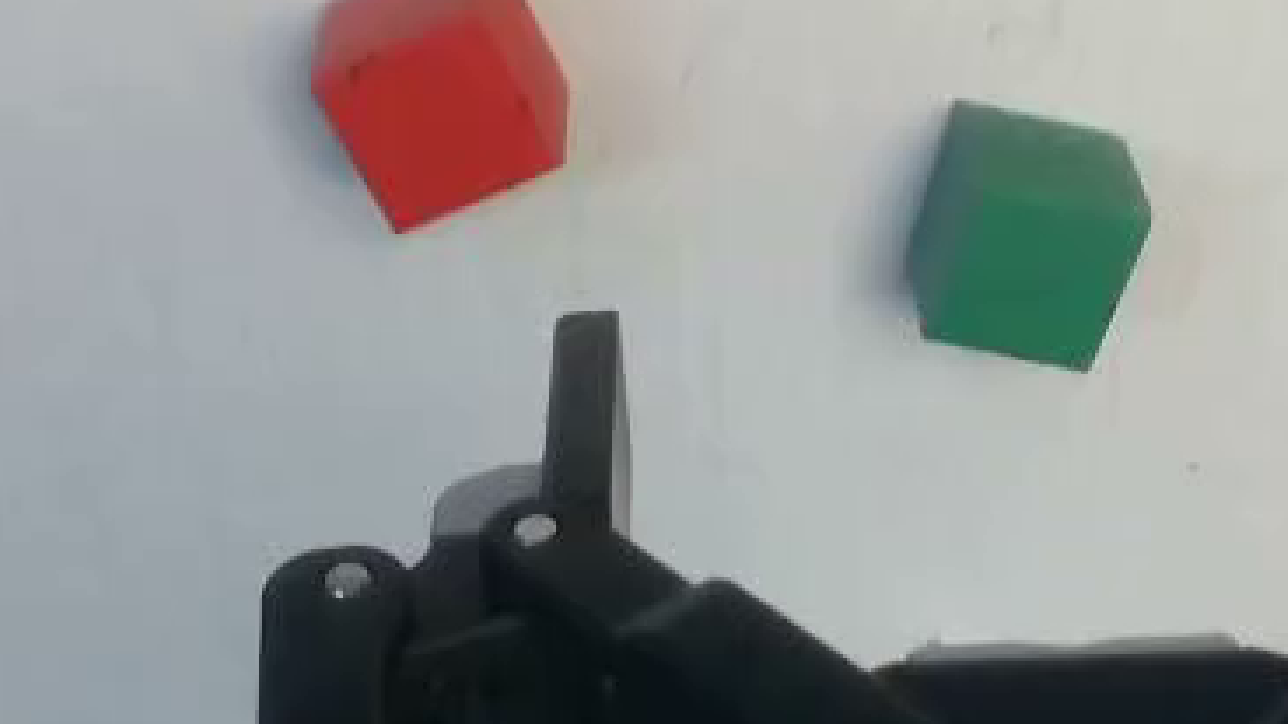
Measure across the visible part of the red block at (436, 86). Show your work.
Real span ≈ 6.2 cm
Opposite edges: (336, 131), (544, 39)
Span in the image = √((544 − 336)² + (131 − 39)²) = 227 px
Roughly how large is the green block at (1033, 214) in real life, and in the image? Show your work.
Real span ≈ 6.6 cm
Opposite edges: (1004, 351), (1054, 122)
Span in the image = √((1054 − 1004)² + (351 − 122)²) = 234 px
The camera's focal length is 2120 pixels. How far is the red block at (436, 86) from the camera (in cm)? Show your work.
Depth = focal length × real span / span in the image = 2120 × 6.2 / 227 = 57.9 cm
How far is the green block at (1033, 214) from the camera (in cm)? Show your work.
Depth = focal length × real span / span in the image = 2120 × 6.6 / 234 = 59.8 cm
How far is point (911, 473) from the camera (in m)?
0.670
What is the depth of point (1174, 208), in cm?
61.4
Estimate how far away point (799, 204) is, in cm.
61.3
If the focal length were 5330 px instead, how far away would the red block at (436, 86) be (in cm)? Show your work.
Depth = focal length × real span / span in the image = 5330 × 6.2 / 227 = 145.6 cm
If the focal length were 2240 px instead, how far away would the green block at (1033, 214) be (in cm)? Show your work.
Depth = focal length × real span / span in the image = 2240 × 6.6 / 234 = 63.2 cm
